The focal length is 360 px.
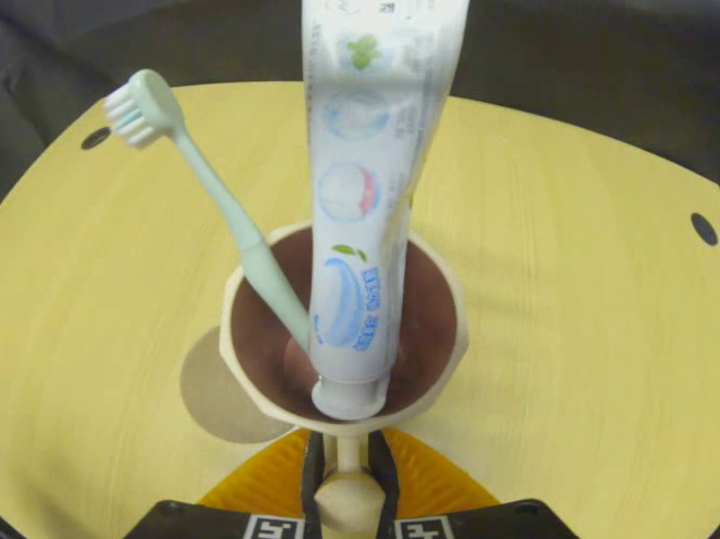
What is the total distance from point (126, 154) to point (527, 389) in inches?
17.31

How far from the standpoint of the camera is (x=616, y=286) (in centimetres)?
21.4

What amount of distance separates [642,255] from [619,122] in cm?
25.7

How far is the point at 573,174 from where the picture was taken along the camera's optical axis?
0.924 ft

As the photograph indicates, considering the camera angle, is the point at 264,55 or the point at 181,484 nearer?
the point at 181,484

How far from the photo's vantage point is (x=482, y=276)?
0.22 metres

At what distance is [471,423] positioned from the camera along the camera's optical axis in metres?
0.17

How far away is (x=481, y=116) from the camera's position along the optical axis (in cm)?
32.6

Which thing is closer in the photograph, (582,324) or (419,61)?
(419,61)

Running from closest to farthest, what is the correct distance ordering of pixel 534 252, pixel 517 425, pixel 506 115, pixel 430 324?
pixel 430 324
pixel 517 425
pixel 534 252
pixel 506 115

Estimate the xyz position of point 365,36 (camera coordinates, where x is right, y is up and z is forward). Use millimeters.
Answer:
(2, 63, 65)

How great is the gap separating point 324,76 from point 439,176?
212 millimetres

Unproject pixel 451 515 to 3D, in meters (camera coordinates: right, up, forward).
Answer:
(0.023, -0.067, 0.062)

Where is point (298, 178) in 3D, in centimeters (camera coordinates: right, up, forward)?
(-5.1, 8.6, 27.7)

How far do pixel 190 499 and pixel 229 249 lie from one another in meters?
0.19

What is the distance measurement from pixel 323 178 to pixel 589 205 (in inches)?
11.06

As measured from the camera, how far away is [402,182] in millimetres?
80

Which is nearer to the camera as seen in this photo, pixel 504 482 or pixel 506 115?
pixel 504 482

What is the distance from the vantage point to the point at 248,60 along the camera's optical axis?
37.8 centimetres

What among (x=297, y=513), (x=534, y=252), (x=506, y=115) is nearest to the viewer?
(x=297, y=513)

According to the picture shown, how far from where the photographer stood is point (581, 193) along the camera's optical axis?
0.876 feet

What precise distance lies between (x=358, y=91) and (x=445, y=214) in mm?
185

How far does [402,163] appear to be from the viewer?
0.254 feet
